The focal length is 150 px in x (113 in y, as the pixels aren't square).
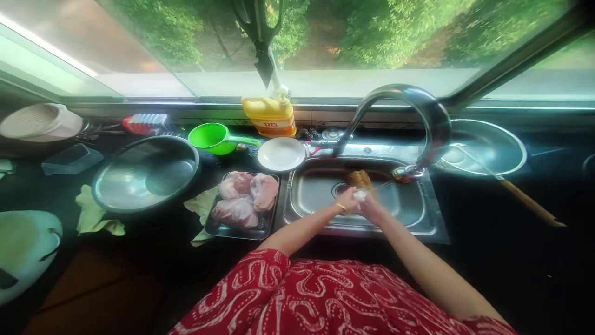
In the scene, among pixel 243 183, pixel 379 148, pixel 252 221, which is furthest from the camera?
pixel 379 148

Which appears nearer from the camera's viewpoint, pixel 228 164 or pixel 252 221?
pixel 252 221

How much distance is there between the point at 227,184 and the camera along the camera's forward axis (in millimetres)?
470

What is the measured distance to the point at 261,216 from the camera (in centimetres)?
48.1

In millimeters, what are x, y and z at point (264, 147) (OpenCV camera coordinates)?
(-114, -84, 507)

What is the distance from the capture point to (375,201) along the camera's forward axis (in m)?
0.435

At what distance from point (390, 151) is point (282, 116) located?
0.429 metres

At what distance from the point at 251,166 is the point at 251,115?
245 millimetres

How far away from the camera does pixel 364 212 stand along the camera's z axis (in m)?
0.475

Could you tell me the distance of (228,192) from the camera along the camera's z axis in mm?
458

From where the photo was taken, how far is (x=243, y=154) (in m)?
0.588

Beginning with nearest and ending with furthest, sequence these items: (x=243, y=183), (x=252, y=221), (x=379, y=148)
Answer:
(x=252, y=221)
(x=243, y=183)
(x=379, y=148)

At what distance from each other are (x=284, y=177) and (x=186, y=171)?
41.7 cm

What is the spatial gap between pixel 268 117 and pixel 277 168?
0.217 m

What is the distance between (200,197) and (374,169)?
729 mm

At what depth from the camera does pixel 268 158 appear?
0.508 meters

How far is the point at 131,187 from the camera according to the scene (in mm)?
531

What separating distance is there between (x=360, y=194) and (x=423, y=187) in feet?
0.695

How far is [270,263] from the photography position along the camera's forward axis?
0.234 metres

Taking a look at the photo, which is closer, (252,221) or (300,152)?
(252,221)

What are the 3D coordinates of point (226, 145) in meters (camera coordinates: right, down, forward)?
(-0.255, -0.099, 0.525)

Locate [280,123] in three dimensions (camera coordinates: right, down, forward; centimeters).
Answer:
(-5.5, -18.3, 48.3)
